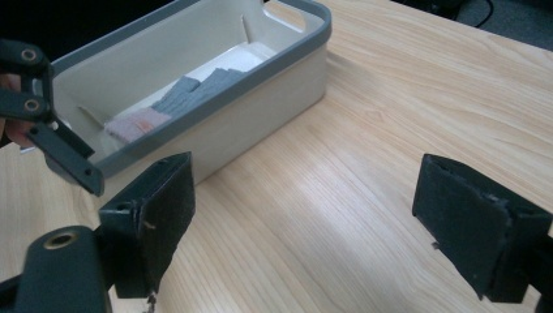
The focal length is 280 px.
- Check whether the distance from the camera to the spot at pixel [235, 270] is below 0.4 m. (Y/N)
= Y
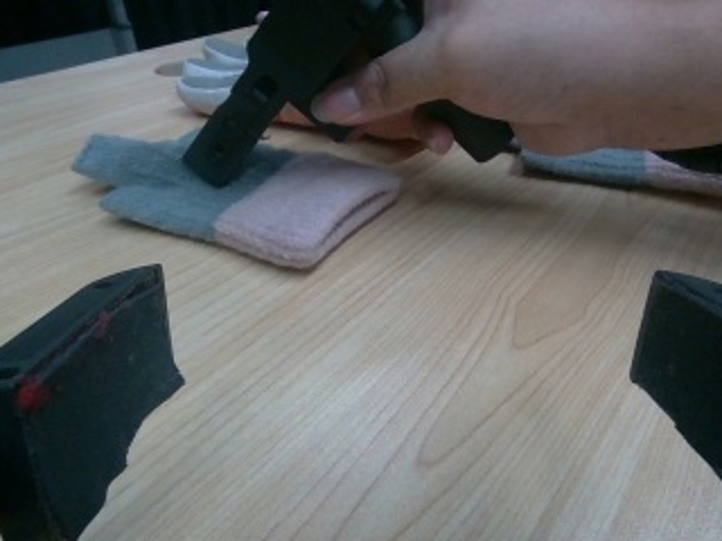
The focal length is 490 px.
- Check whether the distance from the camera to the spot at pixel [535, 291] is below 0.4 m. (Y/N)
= Y
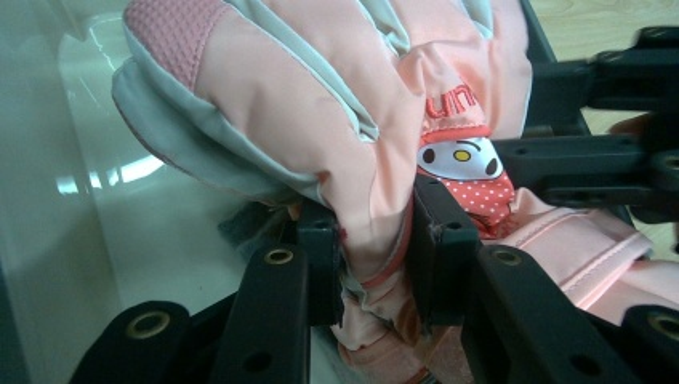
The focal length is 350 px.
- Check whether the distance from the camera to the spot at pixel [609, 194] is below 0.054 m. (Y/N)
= N
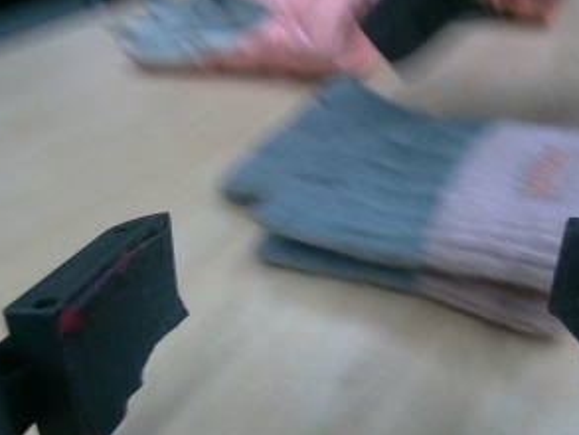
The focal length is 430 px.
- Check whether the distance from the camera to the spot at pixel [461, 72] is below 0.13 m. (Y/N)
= N
